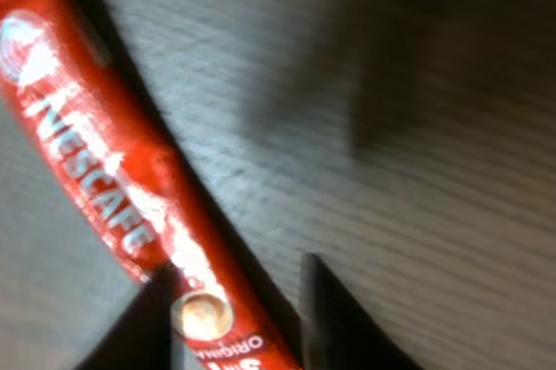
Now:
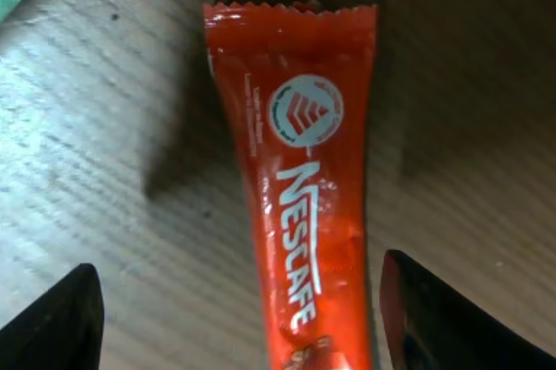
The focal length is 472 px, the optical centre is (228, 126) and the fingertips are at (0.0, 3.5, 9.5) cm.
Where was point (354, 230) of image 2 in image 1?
[161, 152]
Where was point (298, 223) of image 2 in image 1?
[76, 152]
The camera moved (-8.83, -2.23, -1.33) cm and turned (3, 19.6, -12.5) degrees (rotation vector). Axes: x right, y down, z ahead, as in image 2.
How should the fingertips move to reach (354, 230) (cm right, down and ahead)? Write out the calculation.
Match in image 1: (161, 152)
Lens distortion: small
With the camera's turn undone = (161, 152) rotated by (-3, -19.6, 12.5) degrees = (-27, 145)
Disparity in x = -27 - 354 = -381 px
Pixels from centre = -27 - 228 = -255 px
Depth = (focal length * move right - pixels from centre * move ahead) / disparity = (472 * (-8.83) - (-255) * (-1.33)) / (-381) = (-4167.76 - 339.15) / (-381) = -4506.91 / (-381) = 11.8 cm
Right of the camera = (x - centre x) * depth / focal length = (354 - 228) * 11.8 / 472 = 3.2 cm
Down from the camera = (y - centre y) * depth / focal length = (230 - 126) * 11.8 / 472 = 2.6 cm
Offset = (right, down, depth) - fingertips = (3.2, 2.6, 11.8) - (0.0, 3.5, 9.5) = (3.2, -0.9, 2.3) cm
Between the fingers? no
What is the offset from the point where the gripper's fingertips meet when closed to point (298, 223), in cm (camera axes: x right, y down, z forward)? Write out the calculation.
Match in image 1: (76, 152)
Lens distortion: small
With the camera's turn undone = (76, 152) rotated by (-3, -19.6, 12.5) degrees = (-139, 124)
Disparity in x = -139 - 298 = -437 px
Pixels from centre = -139 - 228 = -367 px
Depth = (focal length * move right - pixels from centre * move ahead) / disparity = (472 * (-8.83) - (-367) * (-1.33)) / (-437) = (-4167.76 - 488.11) / (-437) = -4655.87 / (-437) = 10.7 cm
Right of the camera = (x - centre x) * depth / focal length = (298 - 228) * 10.7 / 472 = 1.6 cm
Down from the camera = (y - centre y) * depth / focal length = (223 - 126) * 10.7 / 472 = 2.2 cm
Offset = (right, down, depth) - fingertips = (1.6, 2.2, 10.7) - (0.0, 3.5, 9.5) = (1.6, -1.3, 1.2) cm
Between the fingers? no
